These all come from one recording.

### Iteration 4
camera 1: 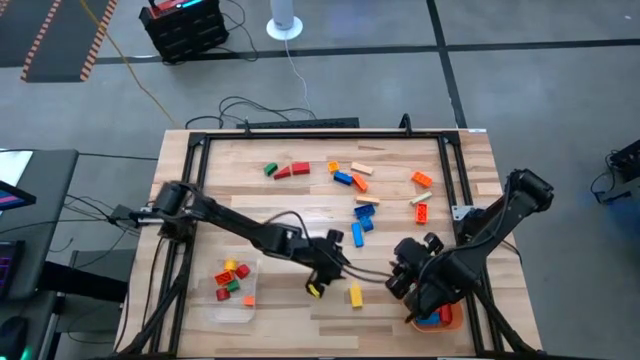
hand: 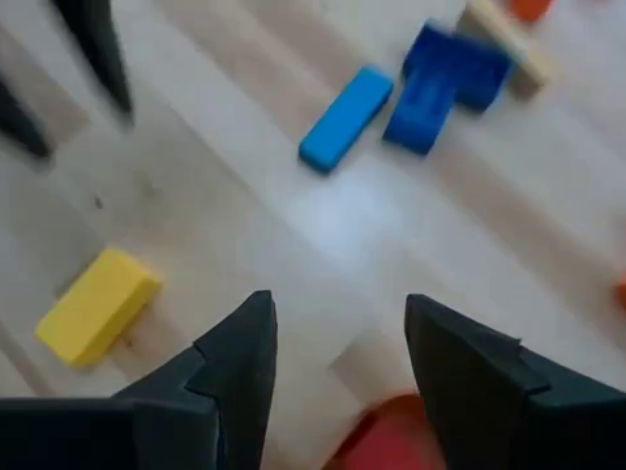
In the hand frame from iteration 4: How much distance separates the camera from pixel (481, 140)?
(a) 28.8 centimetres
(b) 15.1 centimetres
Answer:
a

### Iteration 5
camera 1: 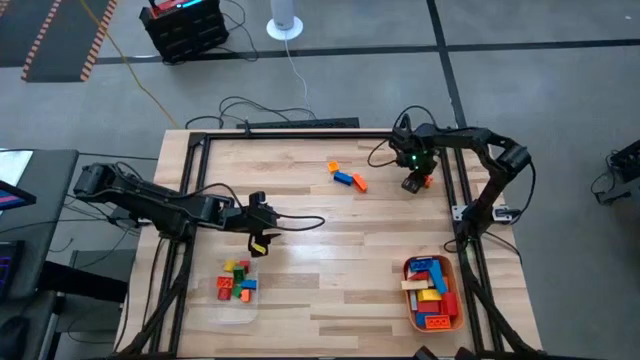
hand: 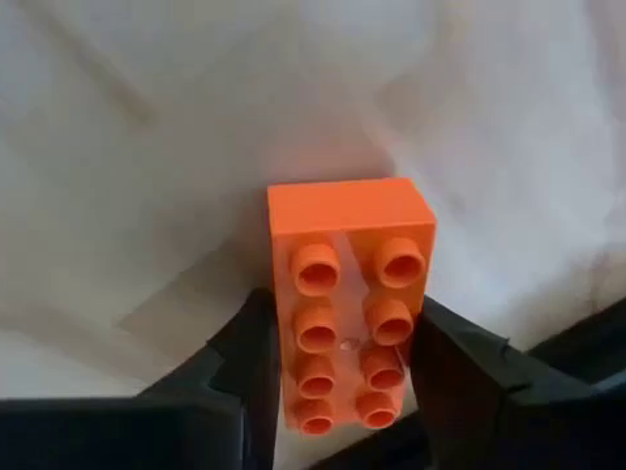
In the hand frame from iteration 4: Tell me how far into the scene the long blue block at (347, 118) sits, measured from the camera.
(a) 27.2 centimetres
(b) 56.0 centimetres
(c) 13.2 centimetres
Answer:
a
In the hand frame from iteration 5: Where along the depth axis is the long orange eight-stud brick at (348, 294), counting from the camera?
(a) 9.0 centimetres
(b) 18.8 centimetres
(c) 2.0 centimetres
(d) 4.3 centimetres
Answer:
a
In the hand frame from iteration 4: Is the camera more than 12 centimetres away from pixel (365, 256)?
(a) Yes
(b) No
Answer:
a
